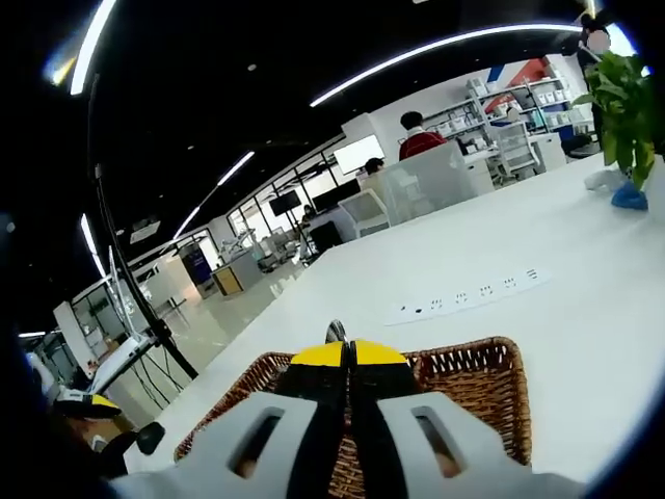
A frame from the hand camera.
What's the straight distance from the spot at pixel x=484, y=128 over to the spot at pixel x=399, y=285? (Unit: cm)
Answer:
404.4 cm
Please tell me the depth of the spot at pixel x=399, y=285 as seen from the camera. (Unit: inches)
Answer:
17.2 in
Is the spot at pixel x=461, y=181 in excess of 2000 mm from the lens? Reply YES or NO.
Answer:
NO
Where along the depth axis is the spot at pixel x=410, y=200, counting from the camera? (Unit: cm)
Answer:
97.0 cm
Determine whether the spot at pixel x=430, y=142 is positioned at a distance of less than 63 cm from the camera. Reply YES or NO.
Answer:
NO
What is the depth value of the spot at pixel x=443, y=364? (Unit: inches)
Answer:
7.1 in
